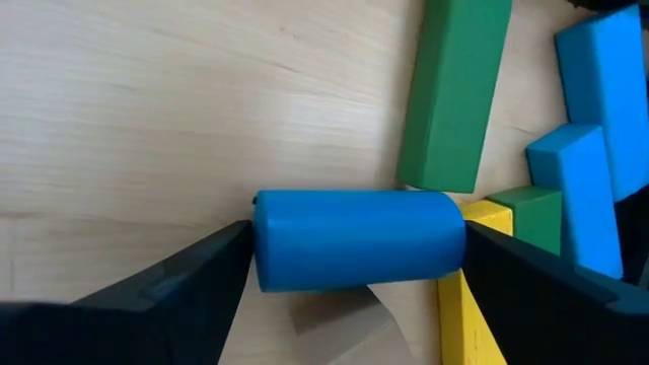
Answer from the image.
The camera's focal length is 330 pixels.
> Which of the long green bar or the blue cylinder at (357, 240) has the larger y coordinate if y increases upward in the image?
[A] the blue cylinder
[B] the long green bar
[B]
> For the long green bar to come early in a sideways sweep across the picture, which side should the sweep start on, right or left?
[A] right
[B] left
[A]
